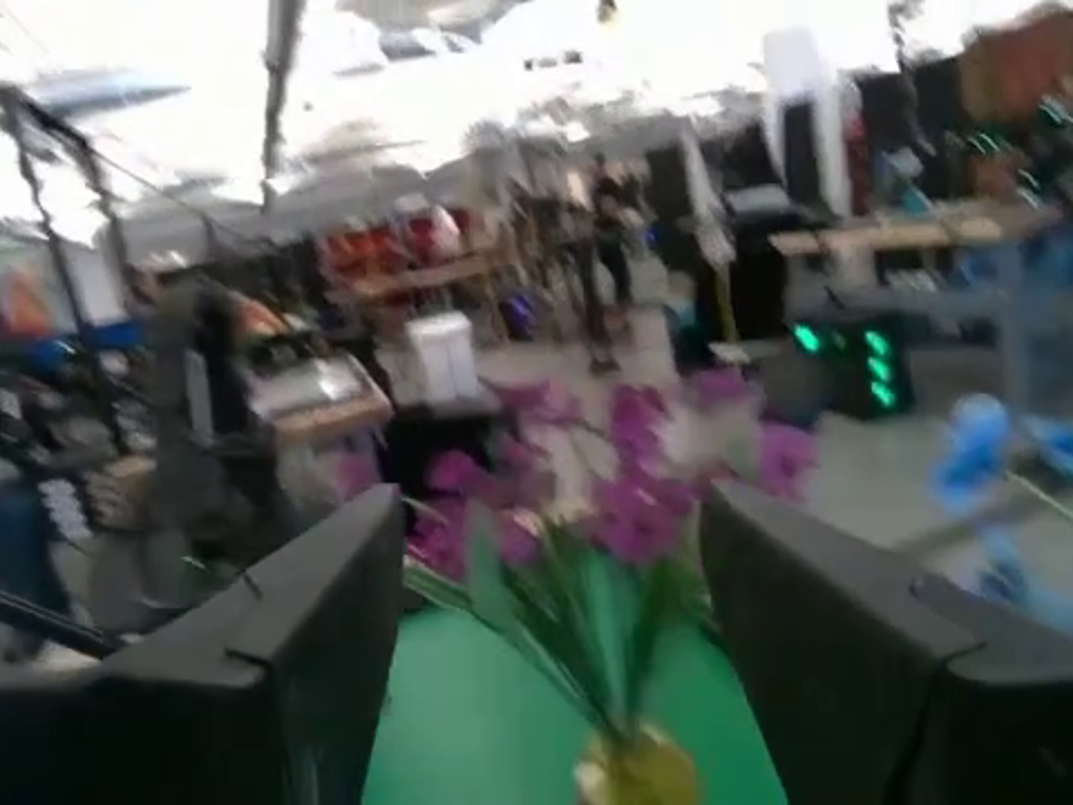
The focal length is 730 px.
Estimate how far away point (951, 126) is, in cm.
317.9
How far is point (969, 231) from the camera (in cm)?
275.0
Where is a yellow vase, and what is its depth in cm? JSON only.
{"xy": [640, 772], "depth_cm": 40.8}
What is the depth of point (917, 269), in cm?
327.0
